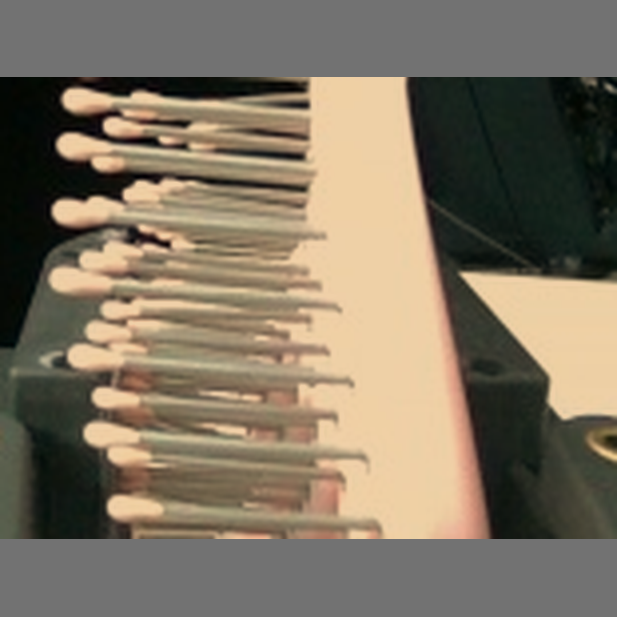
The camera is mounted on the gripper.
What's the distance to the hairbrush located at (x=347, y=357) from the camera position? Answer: 8cm
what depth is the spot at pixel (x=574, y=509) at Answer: 7cm
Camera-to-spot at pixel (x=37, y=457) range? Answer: 7cm
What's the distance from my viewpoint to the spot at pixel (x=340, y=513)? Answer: 8cm
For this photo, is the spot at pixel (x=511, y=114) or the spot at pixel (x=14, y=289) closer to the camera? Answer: The spot at pixel (x=14, y=289)
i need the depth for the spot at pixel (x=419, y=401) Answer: 7cm
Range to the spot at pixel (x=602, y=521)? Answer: 7cm
